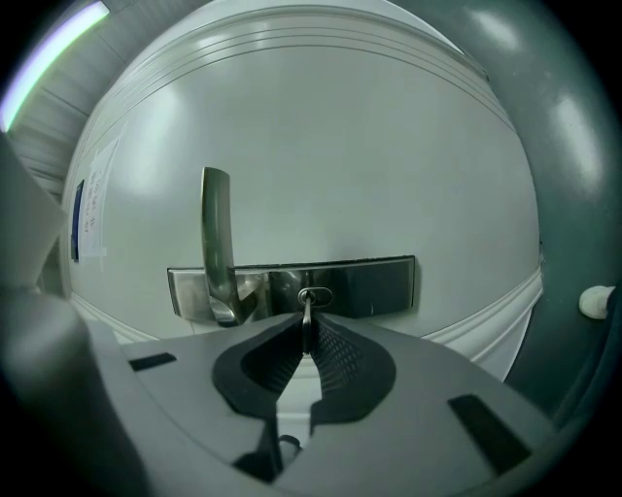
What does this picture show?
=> A wide-angle view of a gripper with dark, textured fingers in front of a pale door that has a metal lever handle and lock plate.
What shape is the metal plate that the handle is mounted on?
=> A long, narrow rectangle
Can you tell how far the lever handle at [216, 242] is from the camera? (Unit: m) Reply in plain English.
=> About 0.100 m from the camera.
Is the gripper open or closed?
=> The gripper's tips are closed around a small metal object.
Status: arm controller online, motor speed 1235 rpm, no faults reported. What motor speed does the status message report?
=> 1235 rpm
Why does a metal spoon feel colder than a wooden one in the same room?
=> Metal conducts heat away from your hand faster than wood does.
